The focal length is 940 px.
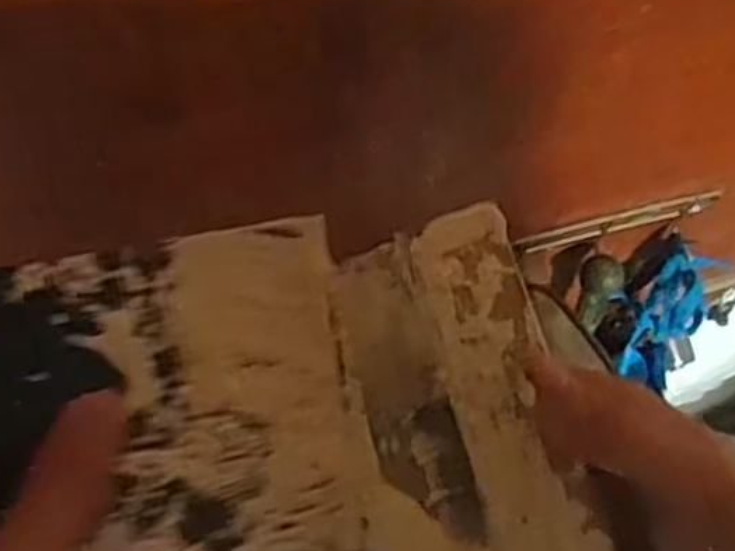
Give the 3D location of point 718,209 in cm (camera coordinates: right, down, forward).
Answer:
(25.6, -4.8, 68.0)

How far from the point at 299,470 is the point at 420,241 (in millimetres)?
74

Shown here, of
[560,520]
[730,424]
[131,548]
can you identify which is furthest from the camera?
[730,424]

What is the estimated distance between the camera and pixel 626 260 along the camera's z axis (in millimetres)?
724

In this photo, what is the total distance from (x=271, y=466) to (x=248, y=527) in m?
0.017

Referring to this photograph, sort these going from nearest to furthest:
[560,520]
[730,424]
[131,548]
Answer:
1. [131,548]
2. [560,520]
3. [730,424]

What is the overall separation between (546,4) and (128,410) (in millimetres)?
219

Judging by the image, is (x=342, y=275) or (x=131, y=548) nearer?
(x=131, y=548)

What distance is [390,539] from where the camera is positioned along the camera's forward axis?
0.890 feet

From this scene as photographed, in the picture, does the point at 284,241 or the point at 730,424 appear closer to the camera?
the point at 284,241

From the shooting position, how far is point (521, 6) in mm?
353

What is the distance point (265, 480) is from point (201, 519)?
0.068 feet

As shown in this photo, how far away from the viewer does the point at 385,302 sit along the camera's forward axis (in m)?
0.279

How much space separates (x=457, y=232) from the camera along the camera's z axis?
0.897ft

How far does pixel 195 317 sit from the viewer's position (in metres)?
0.259

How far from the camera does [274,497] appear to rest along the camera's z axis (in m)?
0.261

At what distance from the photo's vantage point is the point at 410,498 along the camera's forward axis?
0.272 m

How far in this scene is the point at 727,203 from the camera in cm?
67.1

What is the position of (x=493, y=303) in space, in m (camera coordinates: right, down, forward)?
(0.036, 0.008, 0.271)

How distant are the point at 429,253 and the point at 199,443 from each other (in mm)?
84

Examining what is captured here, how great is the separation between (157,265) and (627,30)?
239mm

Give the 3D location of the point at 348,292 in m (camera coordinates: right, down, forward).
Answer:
(-0.006, 0.005, 0.278)
